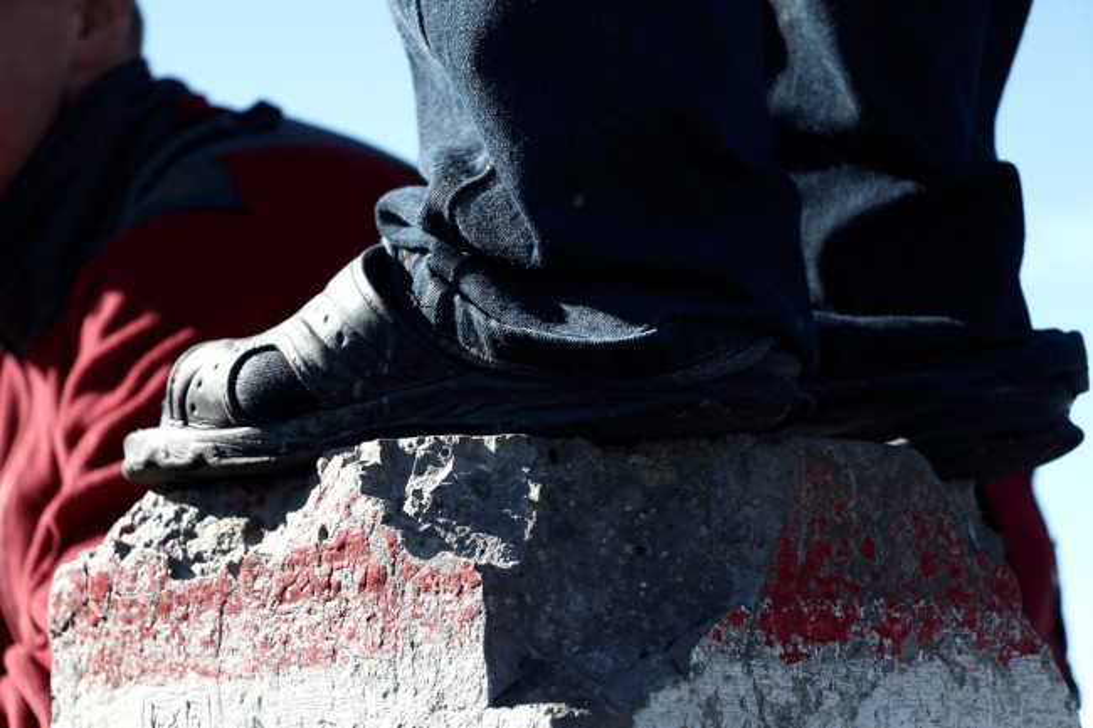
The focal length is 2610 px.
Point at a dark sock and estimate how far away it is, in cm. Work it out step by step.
Pixel: (271, 389)
Edge pixels: (241, 365), (305, 412)
Apparent span = √((305 - 241)² + (412 - 365)²) = 79 px
Actual span ≈ 3.4 cm
Depth = focal length × actual span / apparent span = 2610 × 3.4 / 79 = 112.3 cm
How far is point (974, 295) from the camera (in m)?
1.239
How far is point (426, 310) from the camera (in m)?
1.100
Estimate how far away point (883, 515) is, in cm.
117.6
